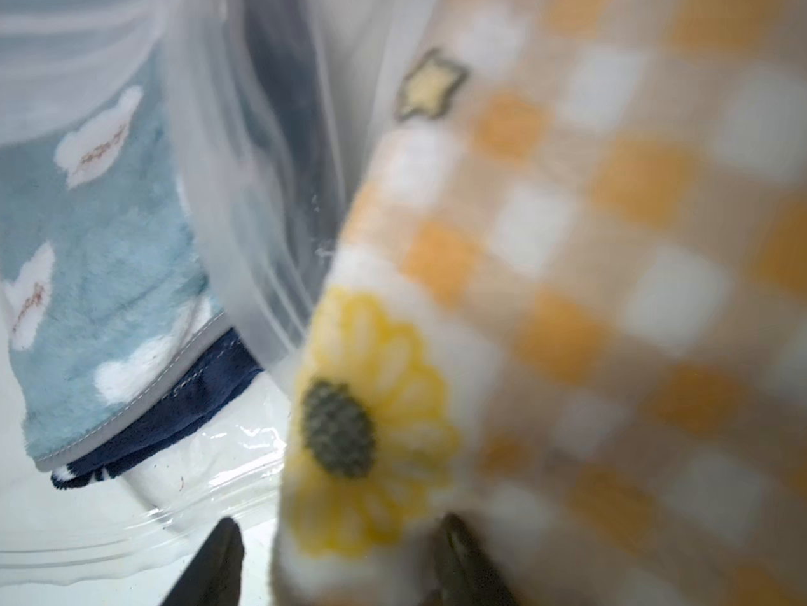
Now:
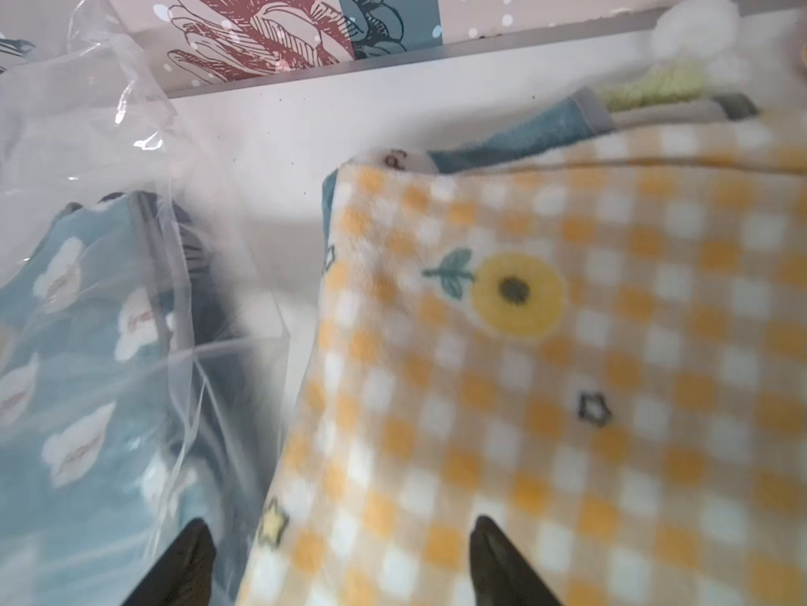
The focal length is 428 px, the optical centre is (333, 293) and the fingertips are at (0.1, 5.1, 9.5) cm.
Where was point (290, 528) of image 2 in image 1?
[470, 87]
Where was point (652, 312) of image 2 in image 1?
out of view
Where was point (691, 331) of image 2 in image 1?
out of view
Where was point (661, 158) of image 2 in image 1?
out of view
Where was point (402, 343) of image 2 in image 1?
out of view
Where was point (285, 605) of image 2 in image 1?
[454, 215]
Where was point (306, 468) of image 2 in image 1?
out of view
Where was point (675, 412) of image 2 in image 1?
out of view
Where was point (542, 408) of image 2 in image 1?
out of view
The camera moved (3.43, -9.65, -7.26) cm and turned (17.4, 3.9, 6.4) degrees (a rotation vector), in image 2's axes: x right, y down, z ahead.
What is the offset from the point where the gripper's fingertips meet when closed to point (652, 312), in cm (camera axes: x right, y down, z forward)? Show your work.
Match in image 1: out of view, so can't triangulate
Depth by eye ≈ 15.8 cm
Right of the camera = (x − centre x) × depth / focal length = (652 − 333) × 15.8 / 428 = 11.8 cm
Down from the camera = (y − centre y) × depth / focal length = (312 − 293) × 15.8 / 428 = 0.7 cm
From the fingertips = (right, down, depth) − fingertips = (11.8, 0.7, 15.8) − (0.1, 5.1, 9.5) = (11.7, -4.4, 6.3) cm
If I closed now, would that point be between the fingertips? no
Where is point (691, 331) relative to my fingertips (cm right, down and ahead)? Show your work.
Match in image 1: out of view, so can't triangulate
Depth by eye ≈ 15.3 cm
Right of the camera = (x − centre x) × depth / focal length = (691 − 333) × 15.3 / 428 = 12.8 cm
Down from the camera = (y − centre y) × depth / focal length = (331 − 293) × 15.3 / 428 = 1.4 cm
From the fingertips = (right, down, depth) − fingertips = (12.8, 1.4, 15.3) − (0.1, 5.1, 9.5) = (12.7, -3.7, 5.8) cm
If I closed now, would that point be between the fingertips? no
